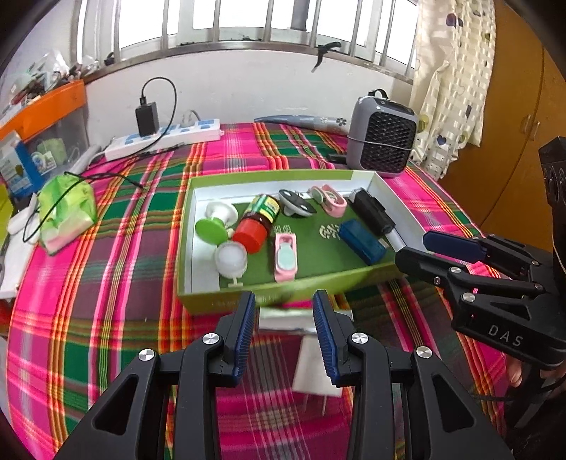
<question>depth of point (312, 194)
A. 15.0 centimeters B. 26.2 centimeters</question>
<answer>B</answer>
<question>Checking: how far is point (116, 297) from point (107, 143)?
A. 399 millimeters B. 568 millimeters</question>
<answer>B</answer>
